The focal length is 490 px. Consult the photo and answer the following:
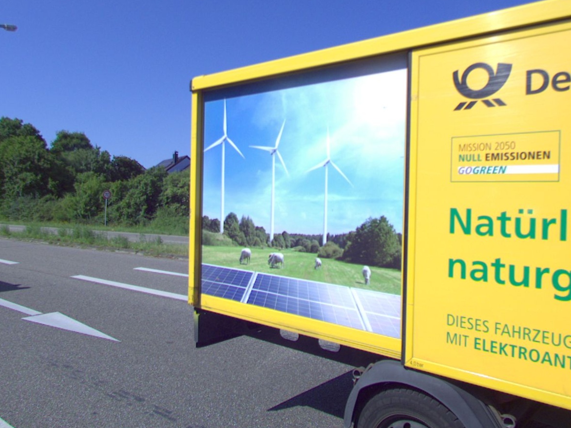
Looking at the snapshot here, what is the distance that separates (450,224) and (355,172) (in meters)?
0.52

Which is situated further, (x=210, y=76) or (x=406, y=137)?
(x=210, y=76)

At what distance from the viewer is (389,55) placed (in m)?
2.27

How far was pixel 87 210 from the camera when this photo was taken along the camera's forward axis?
138 ft

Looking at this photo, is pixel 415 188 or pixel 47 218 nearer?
pixel 415 188

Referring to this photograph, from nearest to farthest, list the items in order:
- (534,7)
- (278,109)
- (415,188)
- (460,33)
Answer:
(534,7), (460,33), (415,188), (278,109)

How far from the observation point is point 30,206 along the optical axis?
48123 millimetres

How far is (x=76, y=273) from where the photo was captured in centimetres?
1067

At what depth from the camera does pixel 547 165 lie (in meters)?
1.88

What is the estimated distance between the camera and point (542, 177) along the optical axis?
75.4 inches

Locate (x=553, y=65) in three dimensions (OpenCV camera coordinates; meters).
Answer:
(1.00, -0.54, 1.87)

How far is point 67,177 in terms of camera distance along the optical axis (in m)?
58.7

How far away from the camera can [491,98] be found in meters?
2.02

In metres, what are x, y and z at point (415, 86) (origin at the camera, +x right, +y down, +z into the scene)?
(0.58, -0.56, 2.21)

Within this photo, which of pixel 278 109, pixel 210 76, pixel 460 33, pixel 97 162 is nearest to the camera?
pixel 460 33

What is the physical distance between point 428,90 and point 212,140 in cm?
146

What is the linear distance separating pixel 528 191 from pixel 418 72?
2.20 ft

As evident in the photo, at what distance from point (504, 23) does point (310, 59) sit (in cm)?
94

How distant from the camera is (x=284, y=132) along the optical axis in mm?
2744

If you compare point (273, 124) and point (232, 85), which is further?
point (232, 85)

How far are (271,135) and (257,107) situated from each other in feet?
0.64

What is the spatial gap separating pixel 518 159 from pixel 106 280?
8947 millimetres

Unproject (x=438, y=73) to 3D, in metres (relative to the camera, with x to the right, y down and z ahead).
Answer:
(0.66, -0.59, 2.12)
